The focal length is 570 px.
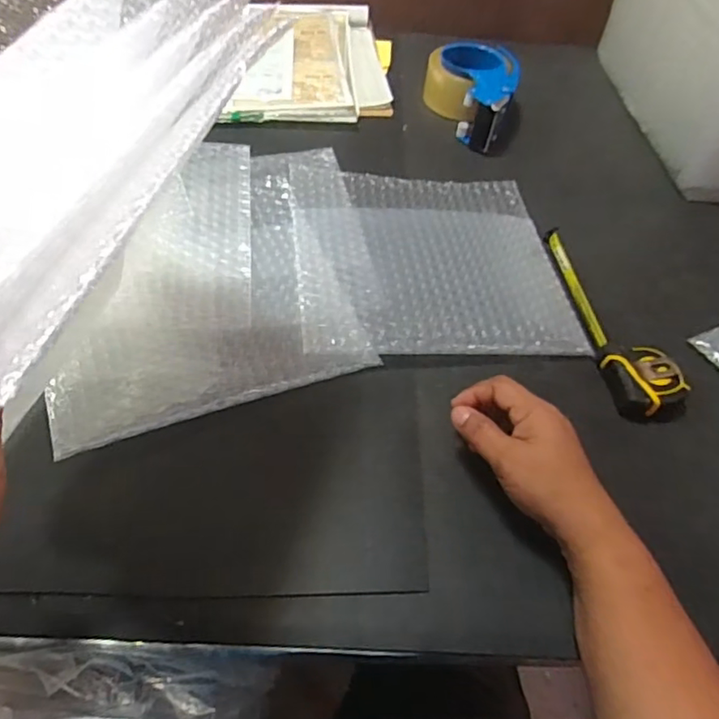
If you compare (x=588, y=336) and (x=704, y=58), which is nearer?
(x=588, y=336)

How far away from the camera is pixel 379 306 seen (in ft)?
1.568

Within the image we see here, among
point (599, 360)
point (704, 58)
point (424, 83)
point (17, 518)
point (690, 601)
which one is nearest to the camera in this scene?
point (17, 518)

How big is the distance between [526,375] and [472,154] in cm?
31.2

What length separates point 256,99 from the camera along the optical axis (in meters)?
0.664

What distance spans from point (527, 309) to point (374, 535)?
0.783ft

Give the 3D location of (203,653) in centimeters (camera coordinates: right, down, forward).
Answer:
(-9.5, 17.7, 35.7)

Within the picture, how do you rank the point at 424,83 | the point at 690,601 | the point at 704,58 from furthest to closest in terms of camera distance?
1. the point at 424,83
2. the point at 704,58
3. the point at 690,601

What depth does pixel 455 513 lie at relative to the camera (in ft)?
1.371

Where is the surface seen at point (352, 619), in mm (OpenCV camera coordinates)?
(-6, 163, 376)

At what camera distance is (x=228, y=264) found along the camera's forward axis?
1.596ft

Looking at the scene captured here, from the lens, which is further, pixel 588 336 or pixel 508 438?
pixel 588 336

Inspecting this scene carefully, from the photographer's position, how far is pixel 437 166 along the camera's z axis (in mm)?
647

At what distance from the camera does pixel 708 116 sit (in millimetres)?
585

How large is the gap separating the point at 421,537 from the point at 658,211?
44.7 centimetres

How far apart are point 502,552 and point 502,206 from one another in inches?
14.34

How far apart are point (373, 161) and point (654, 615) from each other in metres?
0.495

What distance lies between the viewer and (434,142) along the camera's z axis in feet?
2.237

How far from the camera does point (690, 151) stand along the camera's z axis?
24.35 inches

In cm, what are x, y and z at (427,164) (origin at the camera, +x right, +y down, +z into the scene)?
(7.7, -22.4, 64.7)

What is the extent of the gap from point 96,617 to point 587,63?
87.8 centimetres

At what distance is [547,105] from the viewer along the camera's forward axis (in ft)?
2.446

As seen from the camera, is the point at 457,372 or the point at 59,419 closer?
the point at 59,419
